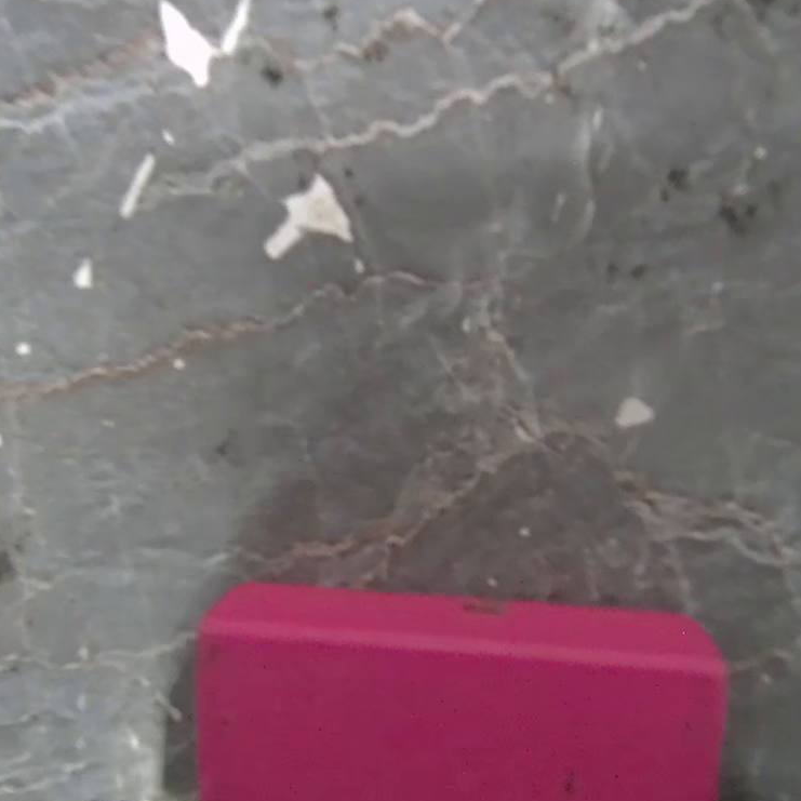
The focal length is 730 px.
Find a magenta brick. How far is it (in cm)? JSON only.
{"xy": [476, 741], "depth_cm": 8.2}
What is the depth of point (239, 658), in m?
0.084
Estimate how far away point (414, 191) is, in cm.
8.9
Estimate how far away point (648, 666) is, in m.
0.079
